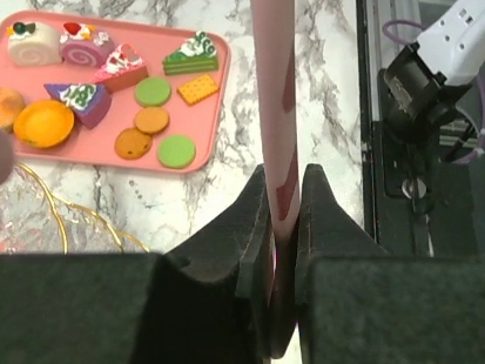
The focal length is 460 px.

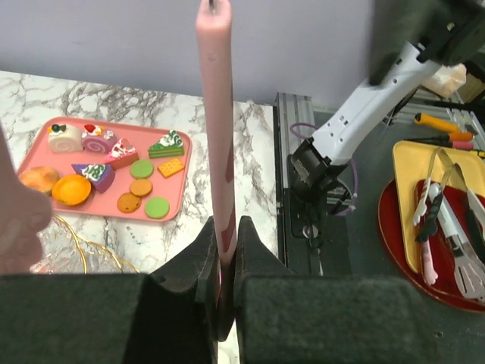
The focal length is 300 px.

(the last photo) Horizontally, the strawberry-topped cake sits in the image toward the left.
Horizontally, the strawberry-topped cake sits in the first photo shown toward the left.
